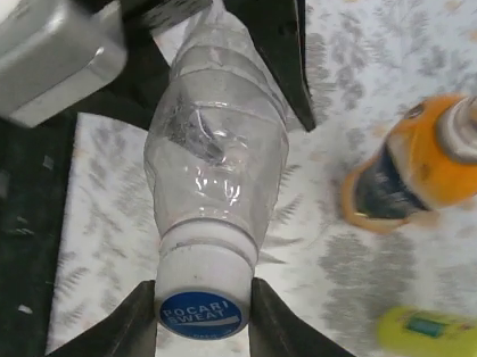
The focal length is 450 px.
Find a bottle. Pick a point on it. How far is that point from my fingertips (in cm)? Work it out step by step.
Where the fingertips would meet: pixel (204, 291), depth ≈ 14.9 cm
Bottle: pixel (444, 151), depth ≈ 24.0 cm
Ahead = object depth − fingertip depth = 24.0 − 14.9 = 9.1 cm
Right of the fingertips ≈ 12.9 cm
Down from the fingertips ≈ -6.3 cm
Distance = √(ahead² + right² + down²) = √(9.1² + 12.9² + (-6.3)²) = 17.0 cm
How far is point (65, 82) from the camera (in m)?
0.11
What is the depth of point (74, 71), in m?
0.11
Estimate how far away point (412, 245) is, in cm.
42.2
